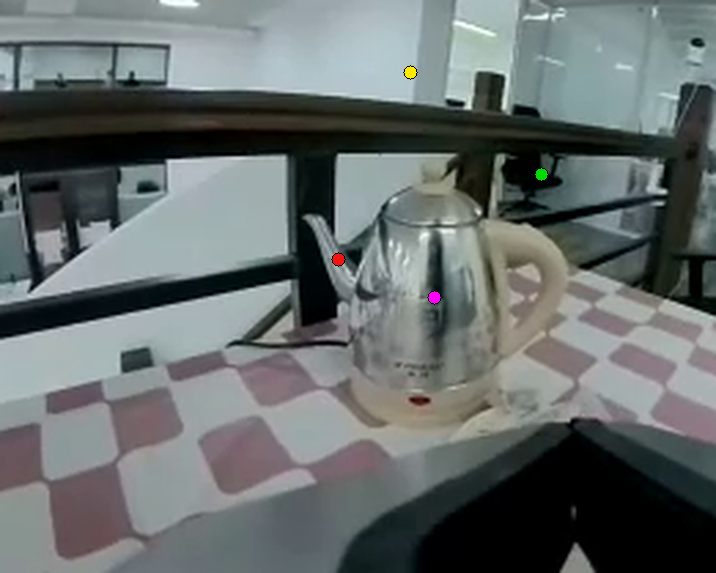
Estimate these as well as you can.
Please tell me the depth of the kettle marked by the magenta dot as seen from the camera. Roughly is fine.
0.4 m or so.
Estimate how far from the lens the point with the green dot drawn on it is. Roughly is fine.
Around 3.5 m.
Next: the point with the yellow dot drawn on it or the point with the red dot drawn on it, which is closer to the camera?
The point with the red dot drawn on it is closest.
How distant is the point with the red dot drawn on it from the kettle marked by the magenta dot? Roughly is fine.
Approximately 0.1 m.
